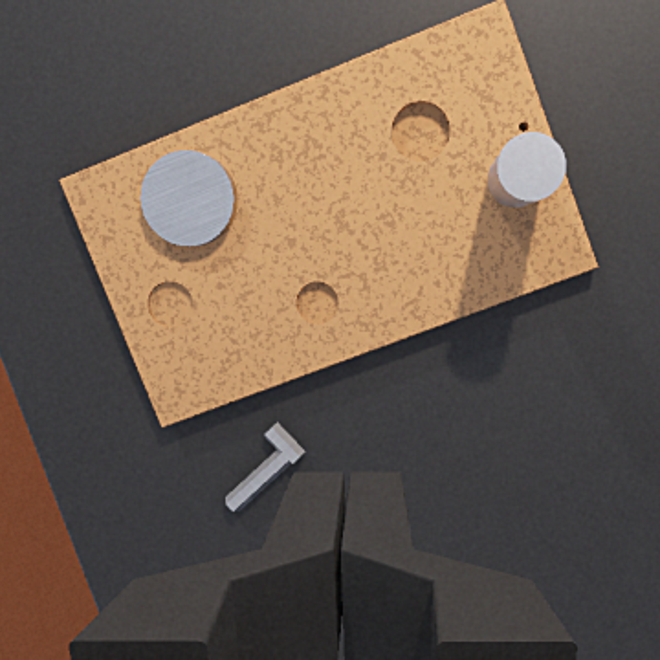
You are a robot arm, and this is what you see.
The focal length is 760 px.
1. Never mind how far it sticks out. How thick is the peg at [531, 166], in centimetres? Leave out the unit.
2.5
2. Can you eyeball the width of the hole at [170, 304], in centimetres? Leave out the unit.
2.2
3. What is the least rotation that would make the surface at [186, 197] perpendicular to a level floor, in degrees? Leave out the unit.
90
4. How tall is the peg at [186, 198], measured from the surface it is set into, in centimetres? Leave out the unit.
0.7
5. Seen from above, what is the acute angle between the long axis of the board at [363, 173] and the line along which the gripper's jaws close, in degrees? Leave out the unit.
21
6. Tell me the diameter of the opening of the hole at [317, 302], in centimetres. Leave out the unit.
2.0
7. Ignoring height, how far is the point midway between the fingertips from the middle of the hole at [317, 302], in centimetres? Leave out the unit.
4.6
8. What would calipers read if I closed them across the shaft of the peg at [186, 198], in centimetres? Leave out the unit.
4.2
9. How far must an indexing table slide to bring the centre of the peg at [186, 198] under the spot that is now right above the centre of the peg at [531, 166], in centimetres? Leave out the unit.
14.6
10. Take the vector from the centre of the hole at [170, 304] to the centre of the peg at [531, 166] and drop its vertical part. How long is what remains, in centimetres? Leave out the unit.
16.7
